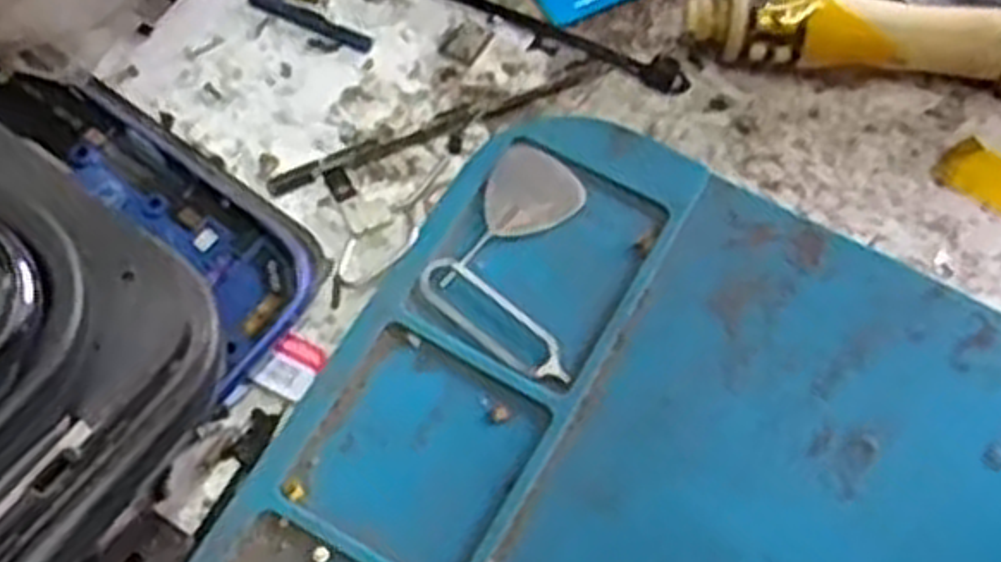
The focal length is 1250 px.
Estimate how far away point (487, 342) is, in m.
0.180
